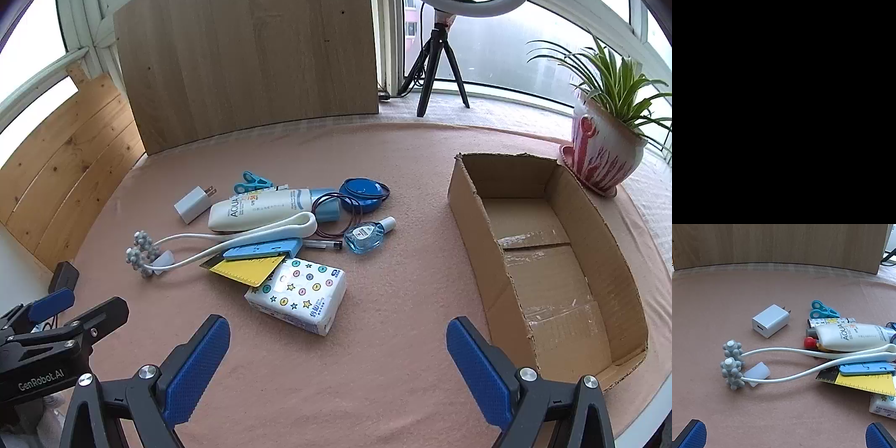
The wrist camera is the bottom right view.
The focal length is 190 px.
> I'd like to know the width of the white charger plug at (770,320). I need it in centimeters. Reply in plain English.
To fit around the white charger plug at (770,320), the fingers should spread 5.3 centimeters.
> In this picture, how far from the camera is the white charger plug at (770,320) (centimeters)? Reply in plain English.
The distance between the lens and the white charger plug at (770,320) is 26.4 centimeters.
> In this image, which is closer: the white AQUA tube at (851,336) or the white roller massager at (735,367)? Reply in plain English.
Comparing the white AQUA tube at (851,336) with the white roller massager at (735,367), the nearer to the camera is the white roller massager.
